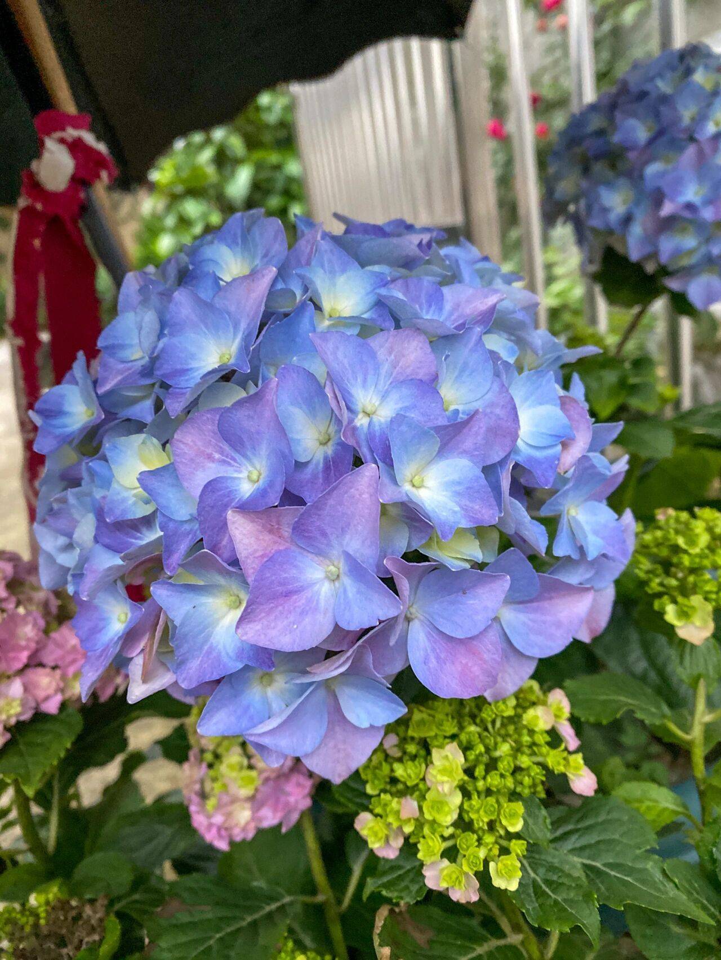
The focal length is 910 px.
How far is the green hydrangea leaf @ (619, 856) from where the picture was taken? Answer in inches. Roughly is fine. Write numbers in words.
Fourteen inches
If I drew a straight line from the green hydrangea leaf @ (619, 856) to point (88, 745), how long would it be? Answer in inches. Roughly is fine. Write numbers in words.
Eleven inches
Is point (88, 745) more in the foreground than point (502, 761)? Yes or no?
No
